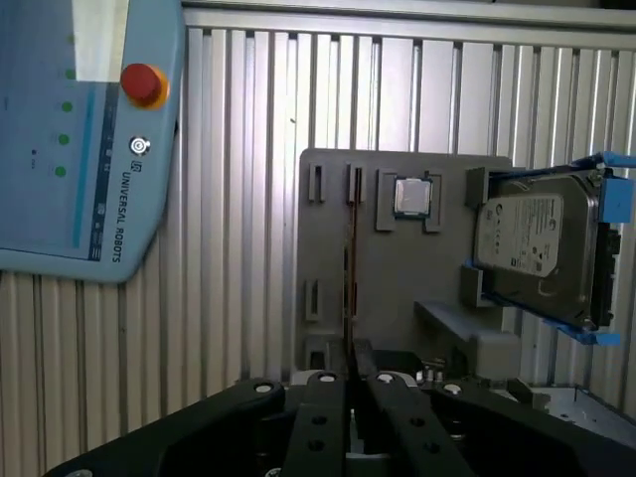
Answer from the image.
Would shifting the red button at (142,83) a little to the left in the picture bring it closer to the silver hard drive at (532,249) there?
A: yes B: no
B: no
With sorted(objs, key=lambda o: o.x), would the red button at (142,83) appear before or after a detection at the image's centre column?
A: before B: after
A: before
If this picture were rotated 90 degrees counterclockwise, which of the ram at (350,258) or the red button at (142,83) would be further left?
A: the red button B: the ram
A: the red button
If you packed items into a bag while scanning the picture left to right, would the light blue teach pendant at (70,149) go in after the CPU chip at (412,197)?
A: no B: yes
A: no
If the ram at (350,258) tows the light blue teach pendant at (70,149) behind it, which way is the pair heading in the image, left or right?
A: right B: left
A: right
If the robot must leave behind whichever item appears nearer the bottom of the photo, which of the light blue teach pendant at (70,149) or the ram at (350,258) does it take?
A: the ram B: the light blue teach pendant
B: the light blue teach pendant
